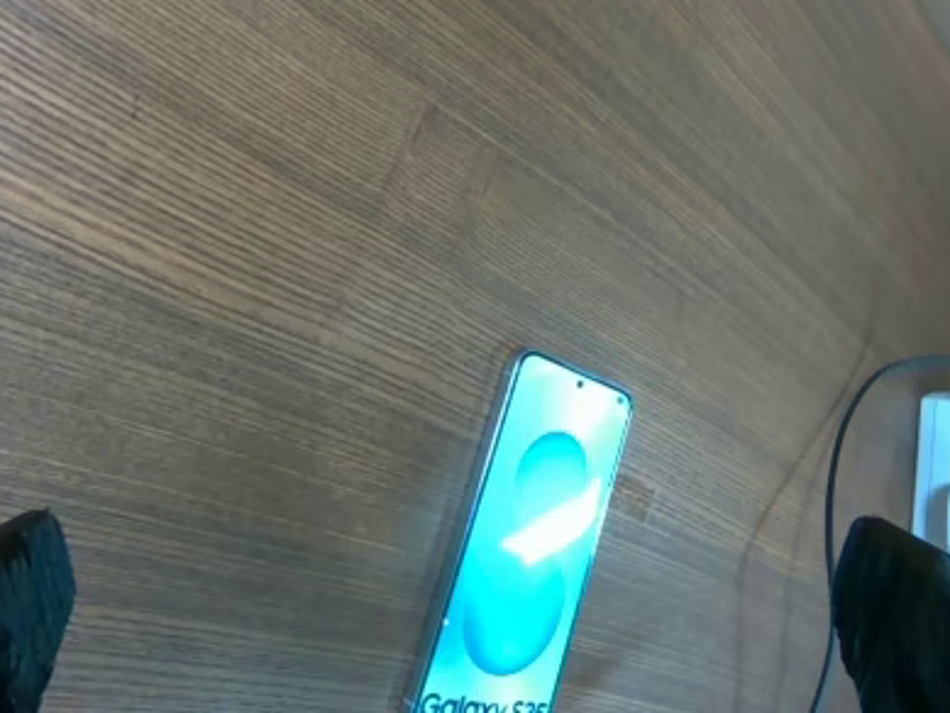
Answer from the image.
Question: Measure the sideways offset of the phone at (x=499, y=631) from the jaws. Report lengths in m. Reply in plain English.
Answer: My estimate is 0.014 m to the right.

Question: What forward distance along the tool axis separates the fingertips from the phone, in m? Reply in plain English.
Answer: Roughly 0.138 m.

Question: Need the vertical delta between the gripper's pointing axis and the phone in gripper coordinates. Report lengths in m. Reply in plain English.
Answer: Estimate: 0.180 m down.

